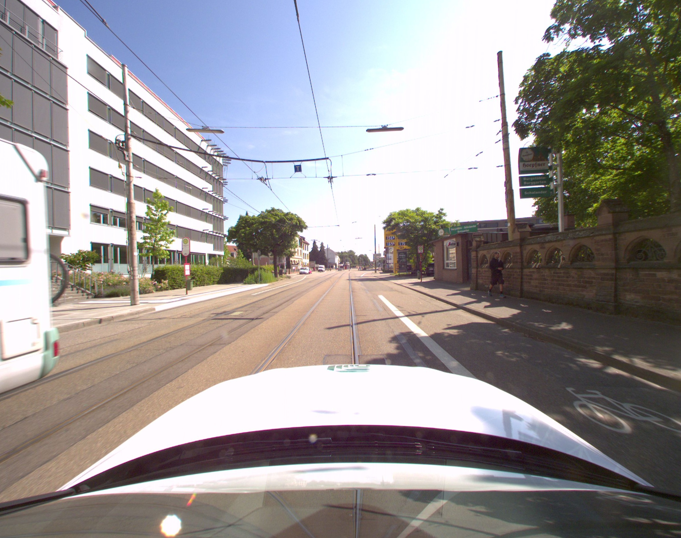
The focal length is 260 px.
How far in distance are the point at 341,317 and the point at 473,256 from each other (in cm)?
920

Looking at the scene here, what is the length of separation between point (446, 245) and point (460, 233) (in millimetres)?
1184

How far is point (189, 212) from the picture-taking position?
3624 centimetres

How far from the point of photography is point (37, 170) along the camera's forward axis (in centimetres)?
289

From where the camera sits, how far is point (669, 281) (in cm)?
533

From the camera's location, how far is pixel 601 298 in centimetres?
673

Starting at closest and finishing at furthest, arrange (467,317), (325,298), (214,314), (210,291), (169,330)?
(169,330), (467,317), (214,314), (325,298), (210,291)

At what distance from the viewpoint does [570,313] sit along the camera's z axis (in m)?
6.95

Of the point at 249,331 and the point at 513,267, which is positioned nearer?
the point at 249,331

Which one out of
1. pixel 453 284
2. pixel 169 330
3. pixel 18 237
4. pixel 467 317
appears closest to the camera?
pixel 18 237

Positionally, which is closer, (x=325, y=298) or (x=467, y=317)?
(x=467, y=317)

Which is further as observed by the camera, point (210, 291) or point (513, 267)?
point (210, 291)

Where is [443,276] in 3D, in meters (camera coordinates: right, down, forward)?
(8.47, 0.57, 21.61)

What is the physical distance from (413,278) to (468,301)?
63.3 feet

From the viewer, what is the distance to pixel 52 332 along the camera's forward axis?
119 inches

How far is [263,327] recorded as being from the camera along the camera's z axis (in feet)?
23.4

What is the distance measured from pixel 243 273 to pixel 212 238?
41.9 feet

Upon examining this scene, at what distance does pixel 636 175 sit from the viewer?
7.90 m

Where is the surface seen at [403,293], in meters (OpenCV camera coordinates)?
(3.60, 1.36, 14.94)

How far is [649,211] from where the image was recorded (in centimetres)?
781

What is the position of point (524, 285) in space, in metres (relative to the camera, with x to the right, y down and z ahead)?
(6.97, 0.61, 9.87)

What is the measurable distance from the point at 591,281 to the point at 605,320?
1587 millimetres

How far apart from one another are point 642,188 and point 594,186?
2.26m
